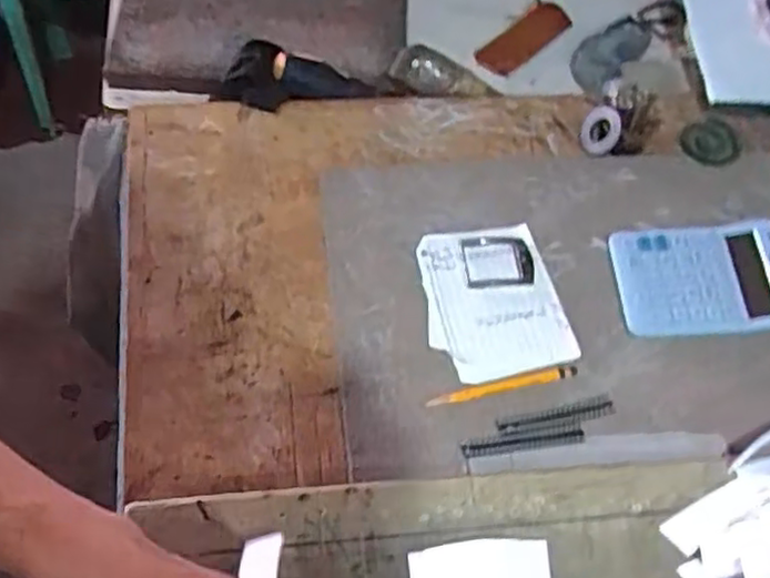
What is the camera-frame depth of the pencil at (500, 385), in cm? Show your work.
Edges: (427, 402), (573, 371)
Real span across the view ≈ 11.1 cm
Span in the image = √((573 - 427)² + (402 - 371)²) = 149 px
Focal length ≈ 770 px
Distance = focal length · real span / span in the image = 770 · 11.1 / 149 = 57.4 cm
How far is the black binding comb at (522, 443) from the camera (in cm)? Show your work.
Edges: (461, 449), (584, 432)
Real span across the view ≈ 9.0 cm
Span in the image = √((584 - 461)² + (449 - 432)²) = 124 px
Distance = focal length · real span / span in the image = 770 · 9.0 / 124 = 55.9 cm
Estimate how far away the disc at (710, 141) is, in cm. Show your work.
Edges: (679, 142), (740, 142)
Real span across the view ≈ 5.6 cm
Span in the image = 740 - 679 = 61 px
Distance = focal length · real span / span in the image = 770 · 5.6 / 61 = 70.7 cm
